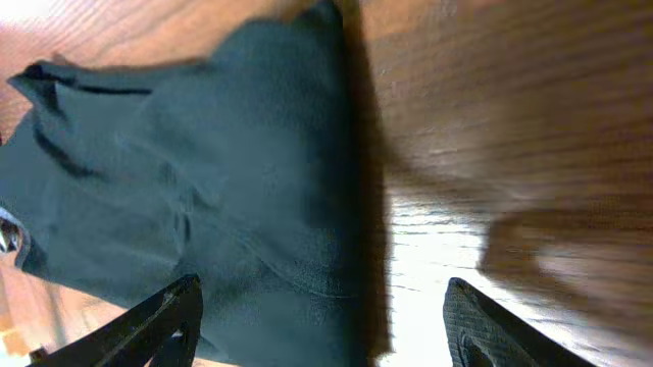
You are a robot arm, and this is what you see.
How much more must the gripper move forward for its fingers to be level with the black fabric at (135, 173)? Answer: approximately 5.4 inches
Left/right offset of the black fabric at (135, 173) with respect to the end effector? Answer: left by 5.2 inches
